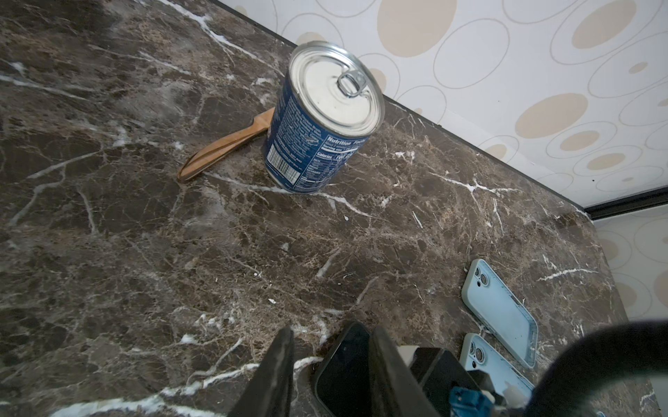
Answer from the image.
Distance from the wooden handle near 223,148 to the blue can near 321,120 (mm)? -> That's roughly 123 mm.
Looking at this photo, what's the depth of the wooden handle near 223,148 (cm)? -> Roughly 23.8 cm from the viewpoint.
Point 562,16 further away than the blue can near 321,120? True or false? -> true
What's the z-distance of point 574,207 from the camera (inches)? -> Somewhere near 23.7 in.
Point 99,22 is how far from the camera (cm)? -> Somewhere near 23.2 cm.
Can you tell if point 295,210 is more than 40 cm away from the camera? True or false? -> false
